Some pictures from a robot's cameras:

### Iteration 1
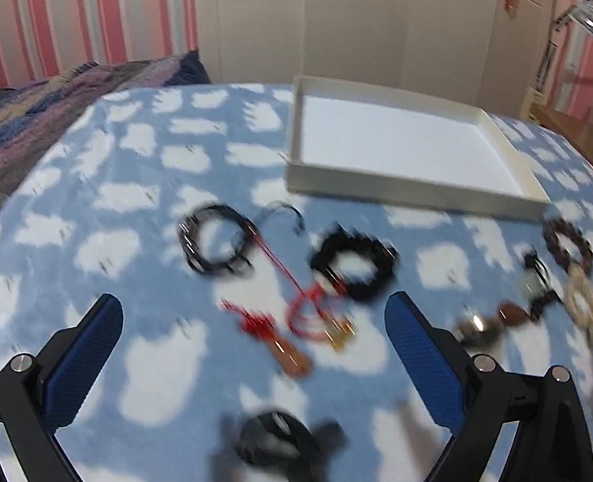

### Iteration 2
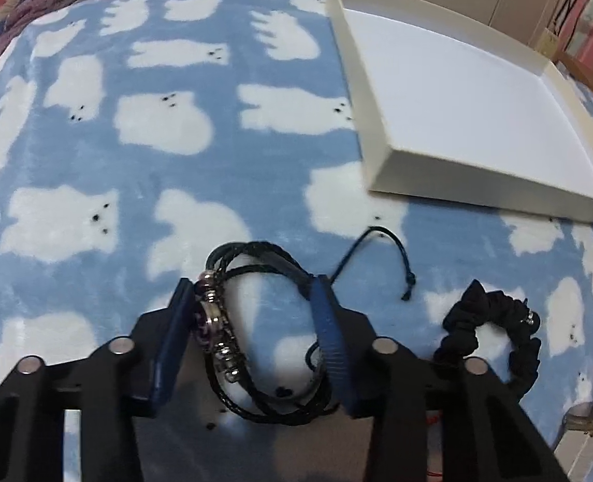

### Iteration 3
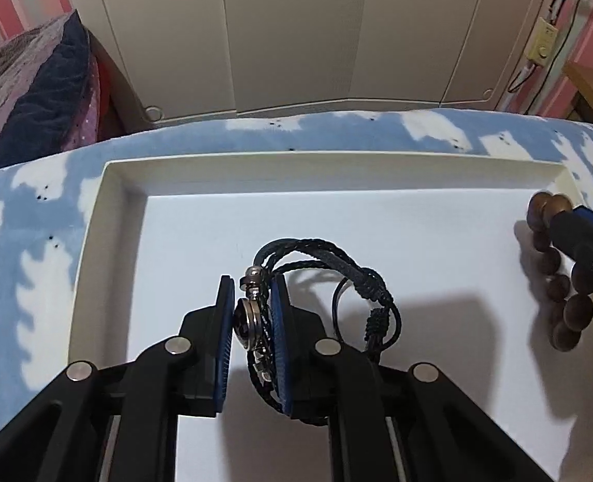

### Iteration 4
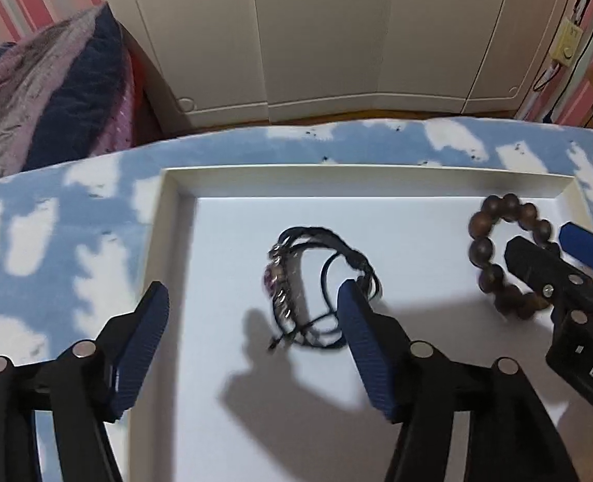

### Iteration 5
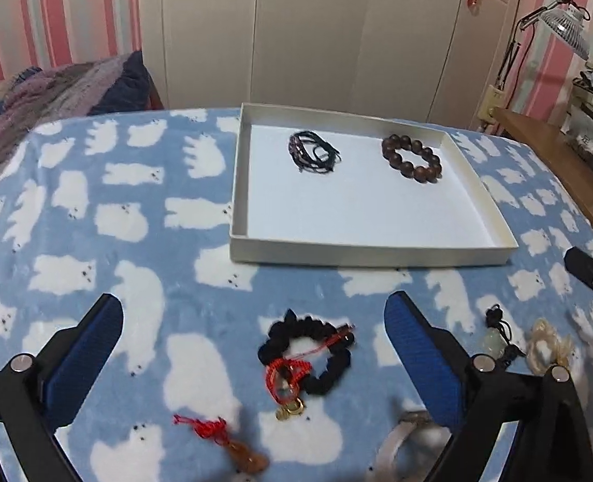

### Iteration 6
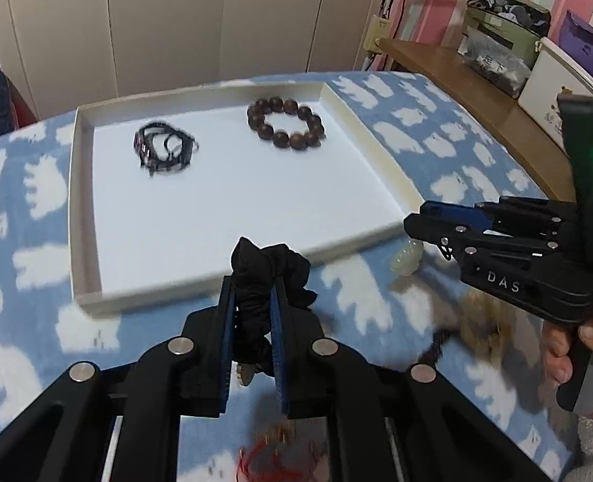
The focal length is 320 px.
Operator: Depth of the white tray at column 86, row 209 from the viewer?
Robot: Measured from the camera, the white tray at column 86, row 209 is 9.7 inches away.
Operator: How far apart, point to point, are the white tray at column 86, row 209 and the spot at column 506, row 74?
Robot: A string stretched from the white tray at column 86, row 209 to the spot at column 506, row 74 would measure 43.2 inches.
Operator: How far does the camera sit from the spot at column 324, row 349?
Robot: The spot at column 324, row 349 sits 3.1 inches from the camera.
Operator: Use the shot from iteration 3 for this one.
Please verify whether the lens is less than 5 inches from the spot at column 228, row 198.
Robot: no
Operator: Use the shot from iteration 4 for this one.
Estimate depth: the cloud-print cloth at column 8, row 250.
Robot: From where the picture was taken, the cloud-print cloth at column 8, row 250 is about 7.1 inches away.
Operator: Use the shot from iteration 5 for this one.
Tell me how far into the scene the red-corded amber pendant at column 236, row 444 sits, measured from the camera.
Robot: By my estimate, the red-corded amber pendant at column 236, row 444 is 7.2 inches from the camera.
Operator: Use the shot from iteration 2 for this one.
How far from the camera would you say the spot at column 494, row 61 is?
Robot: The spot at column 494, row 61 appears at a camera distance of 11.2 inches.
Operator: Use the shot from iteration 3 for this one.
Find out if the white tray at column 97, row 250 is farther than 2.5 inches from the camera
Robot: yes
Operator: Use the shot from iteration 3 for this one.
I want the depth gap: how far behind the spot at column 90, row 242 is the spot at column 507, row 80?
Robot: Compared with the spot at column 90, row 242, the spot at column 507, row 80 is farther from the lens by 35.2 inches.
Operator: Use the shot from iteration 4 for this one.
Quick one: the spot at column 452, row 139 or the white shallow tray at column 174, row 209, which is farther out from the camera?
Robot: Out of the white shallow tray at column 174, row 209 and the spot at column 452, row 139, the one further from the camera is the spot at column 452, row 139.
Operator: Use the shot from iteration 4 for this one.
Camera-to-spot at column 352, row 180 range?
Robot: The z-distance from the camera to the spot at column 352, row 180 is 7.6 inches.
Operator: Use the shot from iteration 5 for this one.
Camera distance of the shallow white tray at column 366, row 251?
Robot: Relative to the camera, the shallow white tray at column 366, row 251 sits at a depth of 11.1 inches.
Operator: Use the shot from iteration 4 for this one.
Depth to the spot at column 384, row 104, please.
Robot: Looking through the camera, the spot at column 384, row 104 is about 42.6 inches away.
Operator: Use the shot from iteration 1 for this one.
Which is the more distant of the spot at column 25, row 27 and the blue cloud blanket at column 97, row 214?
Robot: Measured from the camera, the farther of the spot at column 25, row 27 and the blue cloud blanket at column 97, row 214 is the spot at column 25, row 27.
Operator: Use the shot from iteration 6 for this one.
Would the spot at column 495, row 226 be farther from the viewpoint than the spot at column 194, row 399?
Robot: yes
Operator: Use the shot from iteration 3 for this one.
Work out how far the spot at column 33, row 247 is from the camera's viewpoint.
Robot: Relative to the camera, the spot at column 33, row 247 sits at a depth of 5.9 inches.
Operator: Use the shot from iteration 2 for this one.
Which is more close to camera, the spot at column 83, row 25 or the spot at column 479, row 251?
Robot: Between the spot at column 83, row 25 and the spot at column 479, row 251, the lens is nearest to the spot at column 479, row 251.
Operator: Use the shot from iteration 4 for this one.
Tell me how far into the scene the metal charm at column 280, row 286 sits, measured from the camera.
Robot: The metal charm at column 280, row 286 appears at a camera distance of 6.7 inches.
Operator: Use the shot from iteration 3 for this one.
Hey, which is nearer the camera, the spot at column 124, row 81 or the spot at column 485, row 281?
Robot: Comparing the spot at column 124, row 81 with the spot at column 485, row 281, the nearer to the camera is the spot at column 485, row 281.
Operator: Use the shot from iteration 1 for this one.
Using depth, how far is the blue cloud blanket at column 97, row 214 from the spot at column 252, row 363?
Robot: Measured point to point, the blue cloud blanket at column 97, row 214 and the spot at column 252, row 363 are 8.0 inches apart.
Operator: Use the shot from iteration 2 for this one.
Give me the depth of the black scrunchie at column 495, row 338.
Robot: Along the camera's viewing axis, the black scrunchie at column 495, row 338 is 5.5 inches out.
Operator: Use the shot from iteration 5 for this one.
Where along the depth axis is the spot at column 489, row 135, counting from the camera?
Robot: In camera coordinates, the spot at column 489, row 135 has a depth of 22.4 inches.
